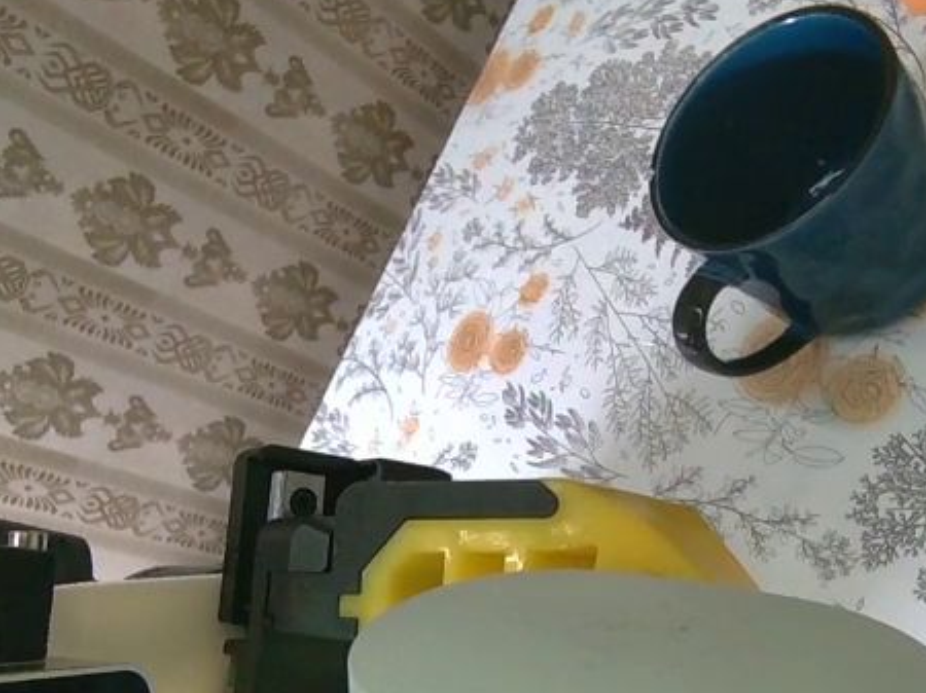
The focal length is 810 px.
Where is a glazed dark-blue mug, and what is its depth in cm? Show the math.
Position in the image: (805, 169)
Opposite edges: (739, 37), (846, 333)
Size in pixels = sqrt((846 - 739)^2 + (333 - 37)^2) = 315 px
True size ≈ 11.4 cm
Distance from the camera = focal length * true size / size in pixels = 810 * 11.4 / 315 = 29.3 cm
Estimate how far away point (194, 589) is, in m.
0.15
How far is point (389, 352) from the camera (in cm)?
56.4
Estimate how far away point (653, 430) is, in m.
0.37
